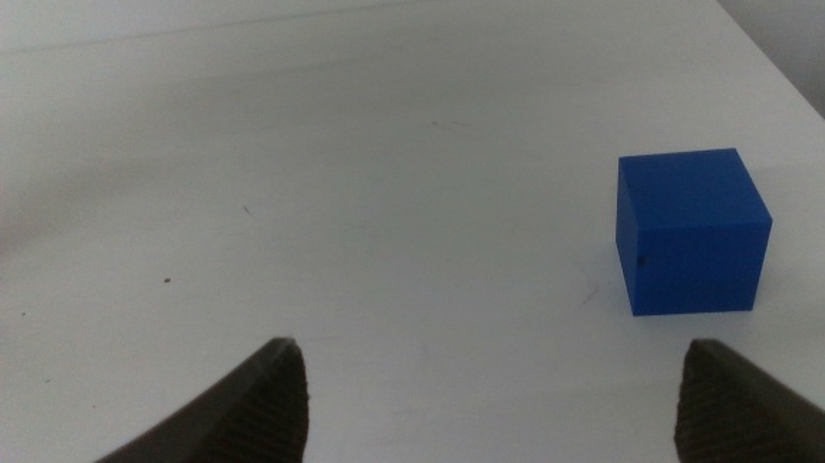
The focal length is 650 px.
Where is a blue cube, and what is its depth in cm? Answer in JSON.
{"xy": [693, 221], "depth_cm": 25.7}
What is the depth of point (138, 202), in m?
0.403
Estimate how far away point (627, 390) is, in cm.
26.0
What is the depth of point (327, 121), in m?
0.456
